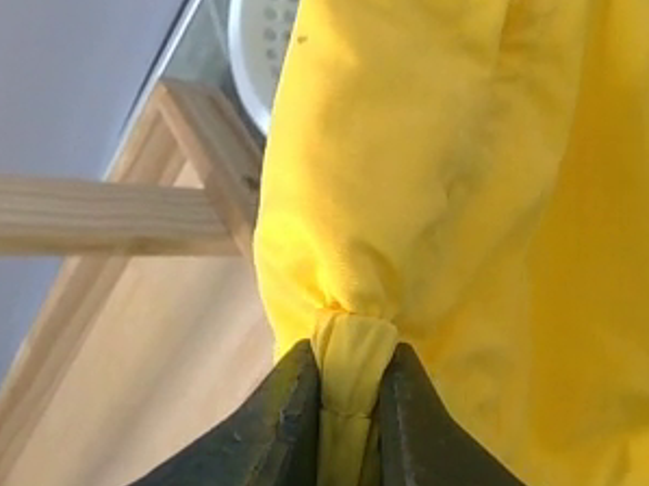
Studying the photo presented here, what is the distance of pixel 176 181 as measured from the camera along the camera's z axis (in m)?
0.66

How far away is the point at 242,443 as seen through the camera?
99mm

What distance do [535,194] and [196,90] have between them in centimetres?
46.6

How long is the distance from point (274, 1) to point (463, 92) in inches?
13.91

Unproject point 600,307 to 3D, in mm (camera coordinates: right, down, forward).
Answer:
(69, 16, 208)

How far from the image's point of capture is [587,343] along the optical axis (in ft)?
0.68

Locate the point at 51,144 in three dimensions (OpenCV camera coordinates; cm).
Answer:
(-23.0, -8.3, 73.9)

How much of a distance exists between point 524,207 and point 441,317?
0.110 feet

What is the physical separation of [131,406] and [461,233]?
23.56 inches

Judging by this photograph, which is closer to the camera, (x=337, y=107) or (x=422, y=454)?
(x=422, y=454)

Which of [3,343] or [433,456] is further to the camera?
[3,343]

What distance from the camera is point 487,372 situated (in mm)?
176

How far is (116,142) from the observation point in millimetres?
776

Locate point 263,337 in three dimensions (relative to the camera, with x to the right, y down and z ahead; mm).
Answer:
(-41, 65, 588)

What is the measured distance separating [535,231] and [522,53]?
0.04 metres

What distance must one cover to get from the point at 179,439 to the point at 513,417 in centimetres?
51.1

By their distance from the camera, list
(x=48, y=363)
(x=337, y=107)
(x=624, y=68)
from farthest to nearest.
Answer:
(x=48, y=363)
(x=624, y=68)
(x=337, y=107)

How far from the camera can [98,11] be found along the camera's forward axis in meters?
0.67

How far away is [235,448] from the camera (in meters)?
0.10

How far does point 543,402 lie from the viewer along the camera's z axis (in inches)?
7.91

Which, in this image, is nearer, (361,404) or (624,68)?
(361,404)

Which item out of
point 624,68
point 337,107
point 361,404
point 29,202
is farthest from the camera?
point 29,202

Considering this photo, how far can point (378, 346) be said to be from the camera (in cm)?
13.1
